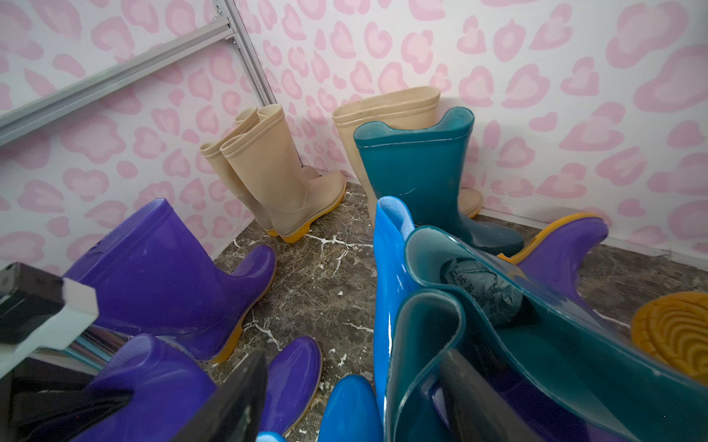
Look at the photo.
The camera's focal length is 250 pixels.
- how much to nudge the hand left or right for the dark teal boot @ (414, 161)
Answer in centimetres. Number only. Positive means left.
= -8.5
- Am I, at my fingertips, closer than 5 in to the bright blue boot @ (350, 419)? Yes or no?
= no
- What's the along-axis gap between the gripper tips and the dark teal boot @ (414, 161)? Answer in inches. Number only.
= 11.0
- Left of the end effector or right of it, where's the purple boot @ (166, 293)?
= left
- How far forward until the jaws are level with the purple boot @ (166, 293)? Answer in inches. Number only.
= 8.5
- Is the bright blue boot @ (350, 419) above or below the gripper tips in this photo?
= below
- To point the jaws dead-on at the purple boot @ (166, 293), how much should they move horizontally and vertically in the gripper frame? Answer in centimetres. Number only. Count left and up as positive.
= [27.4, -16.2]
